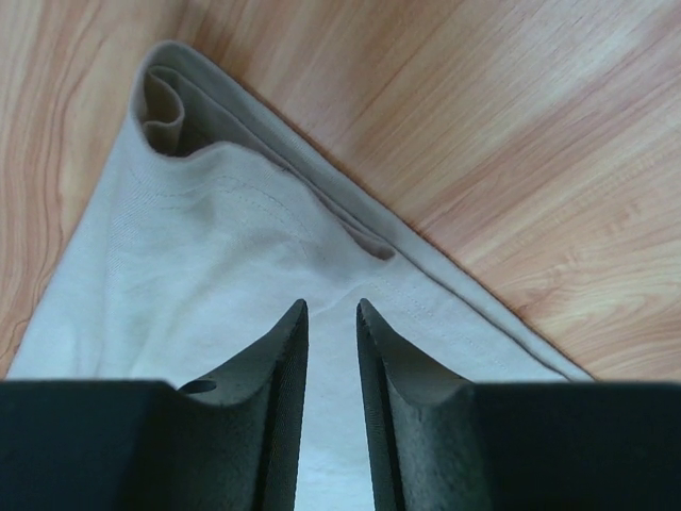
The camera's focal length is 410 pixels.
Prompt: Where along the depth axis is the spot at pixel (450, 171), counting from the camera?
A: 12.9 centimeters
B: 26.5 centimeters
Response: A

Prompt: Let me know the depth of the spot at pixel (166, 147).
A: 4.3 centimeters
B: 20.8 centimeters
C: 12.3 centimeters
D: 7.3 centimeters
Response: C

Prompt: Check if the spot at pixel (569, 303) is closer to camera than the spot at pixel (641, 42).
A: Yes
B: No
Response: B

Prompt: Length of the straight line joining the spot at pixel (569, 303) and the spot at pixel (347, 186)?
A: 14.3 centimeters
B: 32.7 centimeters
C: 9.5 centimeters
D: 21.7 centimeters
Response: C

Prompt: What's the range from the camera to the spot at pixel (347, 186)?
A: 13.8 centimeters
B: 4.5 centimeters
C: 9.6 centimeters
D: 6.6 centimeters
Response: A

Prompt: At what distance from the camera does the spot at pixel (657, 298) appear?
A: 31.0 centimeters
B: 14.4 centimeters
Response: B

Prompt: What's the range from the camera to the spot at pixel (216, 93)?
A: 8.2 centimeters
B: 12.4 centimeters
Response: B

